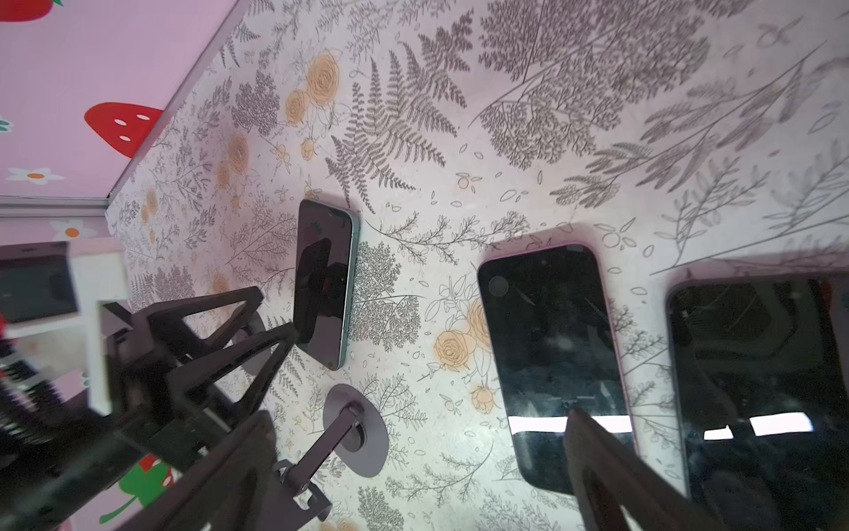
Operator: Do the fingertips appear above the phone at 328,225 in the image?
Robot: No.
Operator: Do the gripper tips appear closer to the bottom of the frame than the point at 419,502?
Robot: No.
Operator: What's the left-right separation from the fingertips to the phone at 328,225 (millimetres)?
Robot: 83mm to the left.
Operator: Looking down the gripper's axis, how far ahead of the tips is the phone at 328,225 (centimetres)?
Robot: Approx. 18.7cm.
